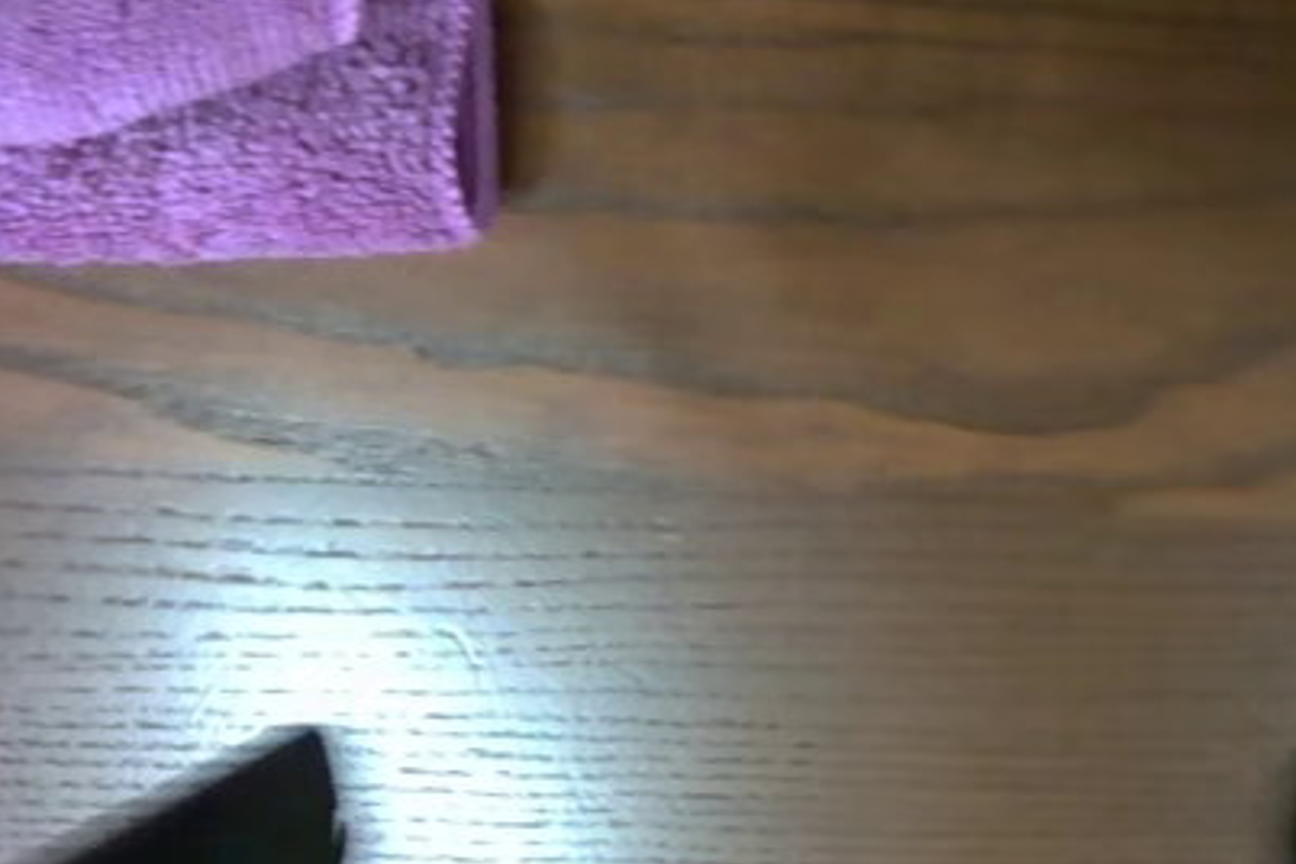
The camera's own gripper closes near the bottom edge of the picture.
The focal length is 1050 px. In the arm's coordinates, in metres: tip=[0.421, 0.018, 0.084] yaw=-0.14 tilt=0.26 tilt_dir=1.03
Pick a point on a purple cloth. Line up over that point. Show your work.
Purple cloth: pixel (327, 159)
Going straight down, the gripper lands at: (758, 539)
Offset right in the picture ≈ -0.061 m
Offset up in the picture ≈ 0.063 m
Picture right, in the arm's axes = (cos(yaw), sin(yaw)) = (cos(-0.14), sin(-0.14)) = (0.990, -0.140)
Picture up, in the arm's axes = (-sin(yaw), cos(yaw)) = (0.140, 0.990)
Move = offset right * picture right + offset up * picture up = -0.061 * (0.990, -0.140) + 0.063 * (0.140, 0.990) = (-0.052, 0.071) m
Target = tip + move = (0.421, 0.018) + (-0.052, 0.071) = (0.369, 0.089) m
Distance to move = sqrt((-0.052)^2 + 0.071^2) = 0.088 m
Lined up already (within 0.02 m)? 0.088 >= 0.02, so no
